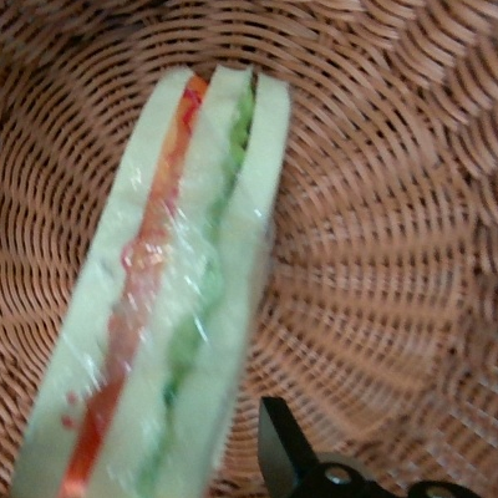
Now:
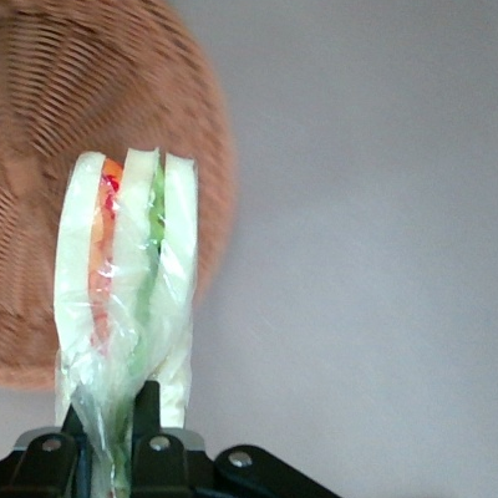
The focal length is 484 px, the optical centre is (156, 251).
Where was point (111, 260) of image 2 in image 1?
moved
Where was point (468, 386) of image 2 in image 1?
out of view
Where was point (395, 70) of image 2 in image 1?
out of view
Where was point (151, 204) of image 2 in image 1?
moved
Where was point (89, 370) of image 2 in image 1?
moved
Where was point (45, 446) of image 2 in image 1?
on the gripper
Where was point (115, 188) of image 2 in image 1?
moved
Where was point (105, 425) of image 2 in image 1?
moved
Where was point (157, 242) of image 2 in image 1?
moved
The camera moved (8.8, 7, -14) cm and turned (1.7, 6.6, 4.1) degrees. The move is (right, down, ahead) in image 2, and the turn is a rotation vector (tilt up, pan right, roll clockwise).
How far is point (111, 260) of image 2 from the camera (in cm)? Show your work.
In image 1: it moved, so can't triangulate
Depth by eye ≈ 15.1 cm
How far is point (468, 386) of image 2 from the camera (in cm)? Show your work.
In image 1: out of view, so can't triangulate
Depth by eye ≈ 35.4 cm
